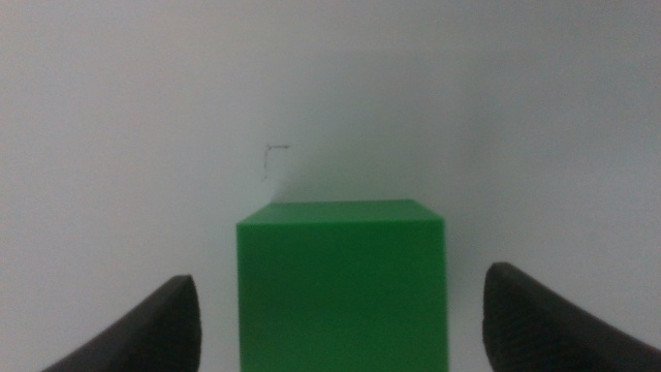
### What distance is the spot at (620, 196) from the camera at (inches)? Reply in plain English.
The spot at (620, 196) lies at roughly 6.0 inches from the camera.

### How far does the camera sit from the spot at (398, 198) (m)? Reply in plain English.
The spot at (398, 198) has a depth from the camera of 0.155 metres.

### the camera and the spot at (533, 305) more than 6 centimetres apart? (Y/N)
Y

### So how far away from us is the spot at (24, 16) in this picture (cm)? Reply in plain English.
The estimated depth of the spot at (24, 16) from the camera is 15.7 centimetres.

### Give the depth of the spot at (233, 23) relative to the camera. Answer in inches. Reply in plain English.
Looking through the camera, the spot at (233, 23) is about 6.1 inches away.

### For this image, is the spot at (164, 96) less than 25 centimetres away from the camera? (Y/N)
Y

